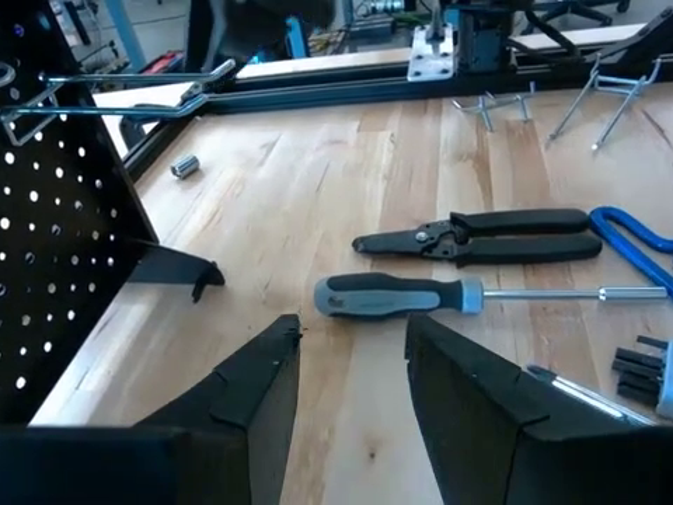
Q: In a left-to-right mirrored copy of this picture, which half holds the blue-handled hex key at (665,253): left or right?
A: left
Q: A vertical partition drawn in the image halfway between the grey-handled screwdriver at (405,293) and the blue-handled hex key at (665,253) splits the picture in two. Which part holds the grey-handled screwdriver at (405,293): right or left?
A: left
